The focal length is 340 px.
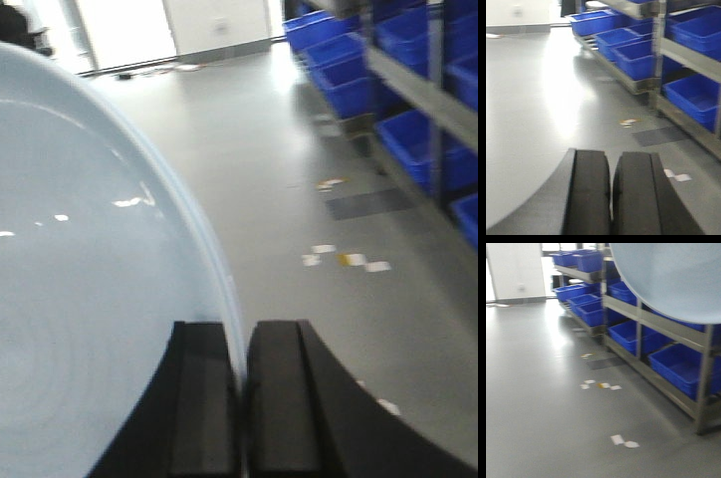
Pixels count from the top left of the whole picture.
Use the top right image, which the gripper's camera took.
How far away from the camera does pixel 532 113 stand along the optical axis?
2262 millimetres

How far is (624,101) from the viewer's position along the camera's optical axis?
245.6 cm

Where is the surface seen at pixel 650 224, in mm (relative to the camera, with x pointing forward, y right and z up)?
(82, 11, -25)

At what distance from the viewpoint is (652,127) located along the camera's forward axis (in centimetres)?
215.5

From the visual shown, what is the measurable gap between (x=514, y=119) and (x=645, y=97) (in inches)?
36.98

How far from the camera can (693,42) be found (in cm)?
175.2

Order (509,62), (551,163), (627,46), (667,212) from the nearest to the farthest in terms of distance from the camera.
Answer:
(667,212), (551,163), (627,46), (509,62)

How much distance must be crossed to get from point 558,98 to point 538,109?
20.3 cm

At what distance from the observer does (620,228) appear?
0.267 feet

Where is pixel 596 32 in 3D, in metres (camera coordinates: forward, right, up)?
(3.144, -0.065, 0.787)

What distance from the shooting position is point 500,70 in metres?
2.88

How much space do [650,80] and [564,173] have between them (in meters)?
2.20

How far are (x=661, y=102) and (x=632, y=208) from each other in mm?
2089

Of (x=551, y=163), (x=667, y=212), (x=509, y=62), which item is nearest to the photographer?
(x=667, y=212)

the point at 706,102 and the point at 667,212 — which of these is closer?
the point at 667,212

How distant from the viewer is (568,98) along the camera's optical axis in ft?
8.07

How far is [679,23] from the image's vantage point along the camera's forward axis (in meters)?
1.84

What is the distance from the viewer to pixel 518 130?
2071 millimetres

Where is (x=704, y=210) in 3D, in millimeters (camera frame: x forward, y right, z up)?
(1546, 440, -406)

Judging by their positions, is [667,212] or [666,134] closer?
[667,212]

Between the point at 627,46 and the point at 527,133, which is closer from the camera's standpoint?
the point at 527,133

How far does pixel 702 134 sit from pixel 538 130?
94.3cm
